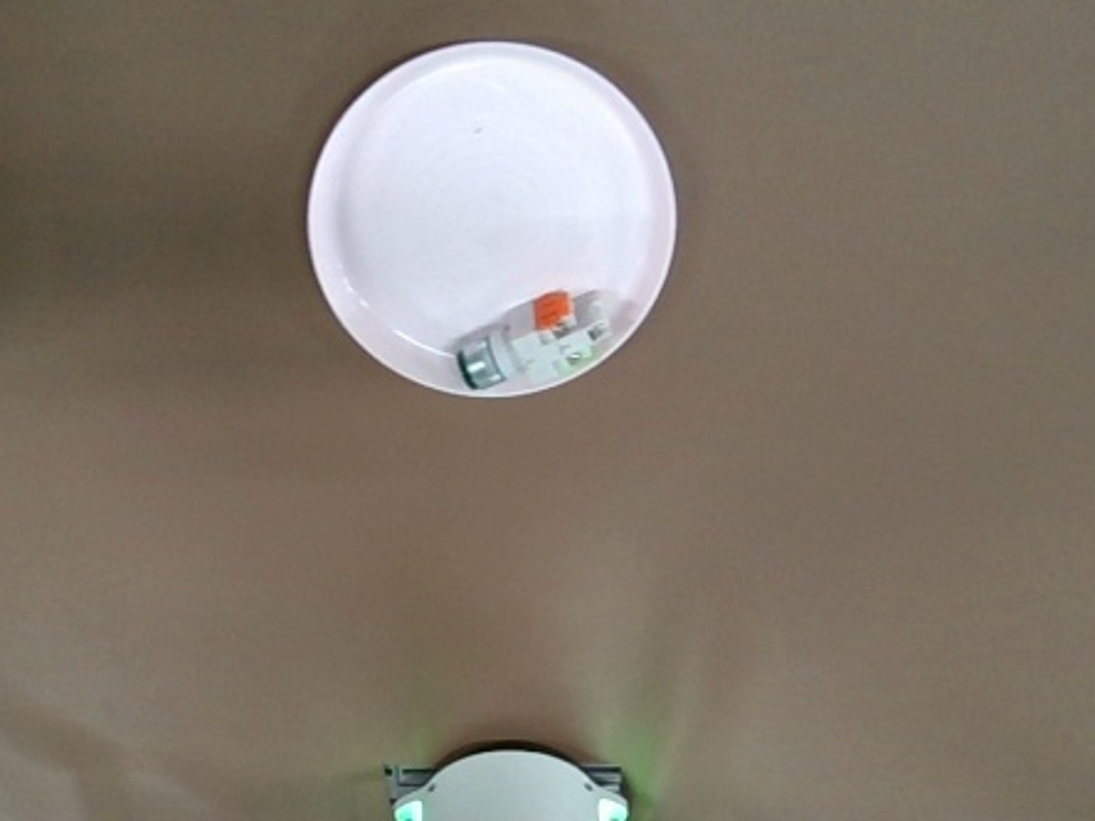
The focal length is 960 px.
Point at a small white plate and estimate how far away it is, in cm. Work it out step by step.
Position in the image: (489, 178)
Opposite edges: (309, 219), (674, 219)
Apparent size = 674 - 309 = 365 px
Actual size ~ 18.5 cm
Depth = focal length * actual size / apparent size = 960 * 18.5 / 365 = 48.7 cm
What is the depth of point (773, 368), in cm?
54.4
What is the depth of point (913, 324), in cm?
52.7
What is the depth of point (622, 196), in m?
0.48
